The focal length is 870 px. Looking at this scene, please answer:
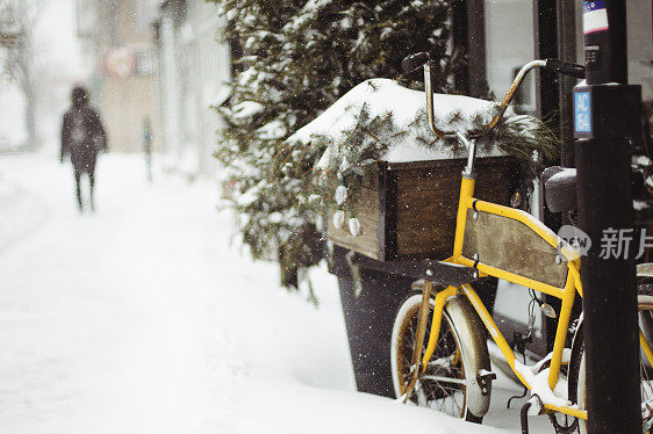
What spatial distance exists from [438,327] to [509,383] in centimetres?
107

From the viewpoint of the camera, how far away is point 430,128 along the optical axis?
3.67m

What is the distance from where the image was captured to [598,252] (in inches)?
89.0

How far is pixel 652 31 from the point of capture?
418cm

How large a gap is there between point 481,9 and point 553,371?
3.31 metres

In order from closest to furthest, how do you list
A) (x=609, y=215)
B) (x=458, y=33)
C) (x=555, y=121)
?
(x=609, y=215) < (x=555, y=121) < (x=458, y=33)

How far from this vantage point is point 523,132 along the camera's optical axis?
3.87 meters

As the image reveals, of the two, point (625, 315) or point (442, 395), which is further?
point (442, 395)

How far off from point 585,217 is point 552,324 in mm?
2443

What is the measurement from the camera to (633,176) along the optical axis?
11.1 ft

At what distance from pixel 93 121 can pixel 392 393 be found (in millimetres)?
11403

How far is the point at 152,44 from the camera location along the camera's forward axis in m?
39.8

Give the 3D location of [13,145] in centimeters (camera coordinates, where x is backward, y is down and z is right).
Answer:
(-5907, -478, -2101)

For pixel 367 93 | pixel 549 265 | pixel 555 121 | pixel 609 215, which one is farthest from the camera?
pixel 555 121

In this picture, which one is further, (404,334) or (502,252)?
(404,334)

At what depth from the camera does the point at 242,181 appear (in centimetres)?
550

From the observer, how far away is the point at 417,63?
148 inches

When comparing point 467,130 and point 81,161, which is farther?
point 81,161

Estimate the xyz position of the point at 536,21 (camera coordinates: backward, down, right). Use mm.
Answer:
(-5154, -1160, 1244)

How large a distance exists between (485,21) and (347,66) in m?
1.29

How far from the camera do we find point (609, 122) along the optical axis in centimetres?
222

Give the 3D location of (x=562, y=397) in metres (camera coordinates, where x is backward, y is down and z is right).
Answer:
(-3.16, 0.67, 0.87)

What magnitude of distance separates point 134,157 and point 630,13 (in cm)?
3497
